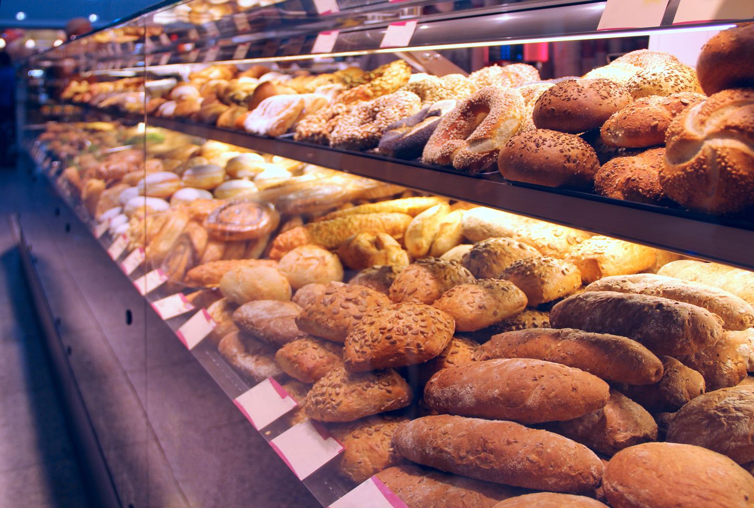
Operator: Whats the length of the crusty bread loaf @ (498, 454)
Spell it out.
Robot: One hundred seventy-eight millimetres
Operator: Estimate how far from the lens the price tag @ (370, 497) is. Spell it out.
Robot: Seven hundred forty-eight millimetres
Operator: In the actual world, the crusty bread loaf @ (498, 454) is how far from the price tag @ (370, 497)? Spell it out.
Robot: One hundred thirty-six millimetres
